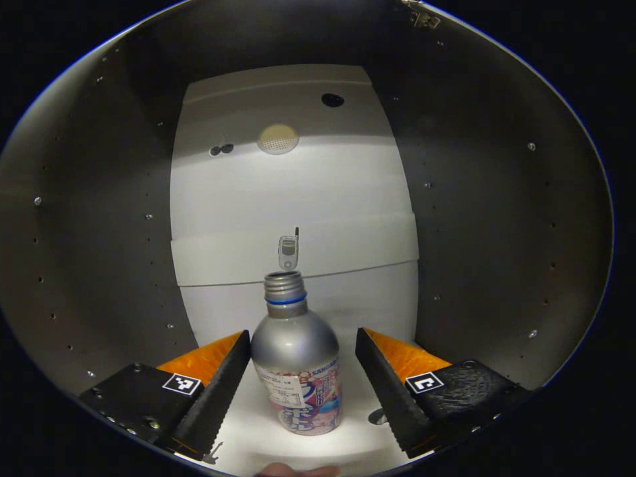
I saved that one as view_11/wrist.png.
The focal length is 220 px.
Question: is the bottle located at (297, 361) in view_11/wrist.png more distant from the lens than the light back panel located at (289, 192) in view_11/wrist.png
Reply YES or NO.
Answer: NO

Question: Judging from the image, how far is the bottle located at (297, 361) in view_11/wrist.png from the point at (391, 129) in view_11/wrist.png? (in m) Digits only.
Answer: 0.321

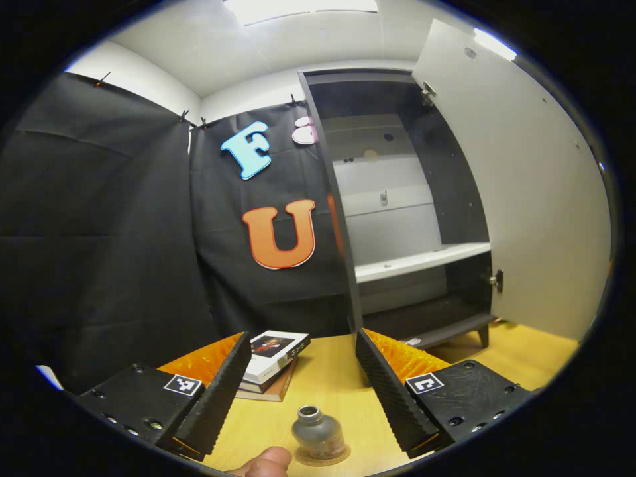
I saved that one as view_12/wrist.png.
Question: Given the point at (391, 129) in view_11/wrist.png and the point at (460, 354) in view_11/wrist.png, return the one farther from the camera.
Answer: point at (391, 129) in view_11/wrist.png

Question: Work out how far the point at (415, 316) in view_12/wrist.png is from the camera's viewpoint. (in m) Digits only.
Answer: 0.504

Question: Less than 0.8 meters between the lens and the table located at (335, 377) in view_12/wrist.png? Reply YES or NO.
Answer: YES

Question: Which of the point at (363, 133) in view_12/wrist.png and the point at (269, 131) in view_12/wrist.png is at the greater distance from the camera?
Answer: point at (269, 131) in view_12/wrist.png

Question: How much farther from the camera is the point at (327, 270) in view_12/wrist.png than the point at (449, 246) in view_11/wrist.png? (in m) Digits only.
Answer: 0.604

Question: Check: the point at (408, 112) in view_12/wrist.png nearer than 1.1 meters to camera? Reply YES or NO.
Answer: YES

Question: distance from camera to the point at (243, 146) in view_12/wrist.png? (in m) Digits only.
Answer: 0.901

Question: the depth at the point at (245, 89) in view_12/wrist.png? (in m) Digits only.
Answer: 1.016

